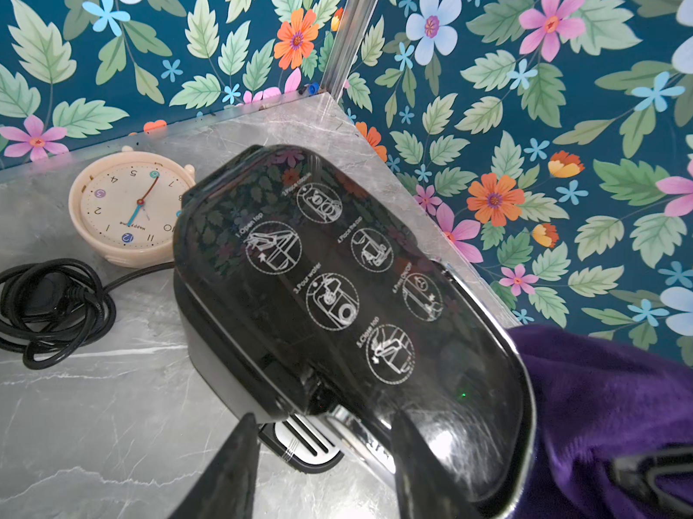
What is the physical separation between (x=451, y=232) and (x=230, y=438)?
22.21 inches

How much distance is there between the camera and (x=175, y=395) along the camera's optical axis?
281 millimetres

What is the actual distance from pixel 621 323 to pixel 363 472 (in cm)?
44.0

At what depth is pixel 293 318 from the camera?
11.5 cm

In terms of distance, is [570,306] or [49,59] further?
[570,306]

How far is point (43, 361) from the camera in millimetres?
230

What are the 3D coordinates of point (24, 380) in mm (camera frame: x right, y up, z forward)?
(-288, -102, 241)

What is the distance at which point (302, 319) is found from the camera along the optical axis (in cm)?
11.5

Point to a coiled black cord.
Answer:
(45, 309)

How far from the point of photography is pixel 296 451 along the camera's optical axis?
28.3 centimetres

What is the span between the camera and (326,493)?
11.72 inches

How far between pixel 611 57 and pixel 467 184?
0.215m

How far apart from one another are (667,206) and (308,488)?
0.509 m

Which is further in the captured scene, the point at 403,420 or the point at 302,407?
the point at 302,407

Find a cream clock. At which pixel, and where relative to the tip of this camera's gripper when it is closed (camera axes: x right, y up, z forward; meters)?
[131, 209], offset (-0.232, 0.103, 0.211)

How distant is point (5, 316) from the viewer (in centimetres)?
22.7

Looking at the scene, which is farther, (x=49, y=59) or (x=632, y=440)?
(x=49, y=59)

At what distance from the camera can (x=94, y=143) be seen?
0.364m

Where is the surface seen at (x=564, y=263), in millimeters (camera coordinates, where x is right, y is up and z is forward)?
(340, -6, 475)
